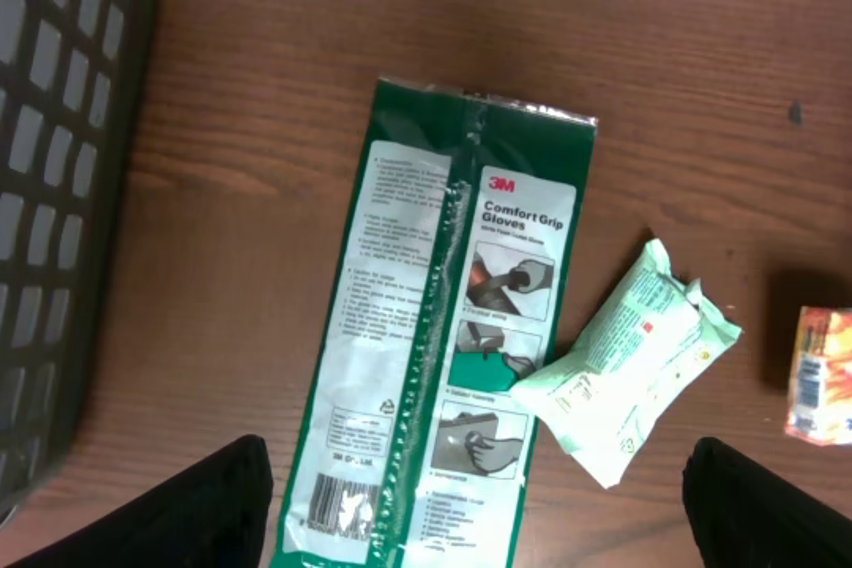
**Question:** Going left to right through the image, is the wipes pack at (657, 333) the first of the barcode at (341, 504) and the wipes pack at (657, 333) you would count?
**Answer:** no

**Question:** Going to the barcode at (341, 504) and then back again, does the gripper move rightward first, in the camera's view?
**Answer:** no

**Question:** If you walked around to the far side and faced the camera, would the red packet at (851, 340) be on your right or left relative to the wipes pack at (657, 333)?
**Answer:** left

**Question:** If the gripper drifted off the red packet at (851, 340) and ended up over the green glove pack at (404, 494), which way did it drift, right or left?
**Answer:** left

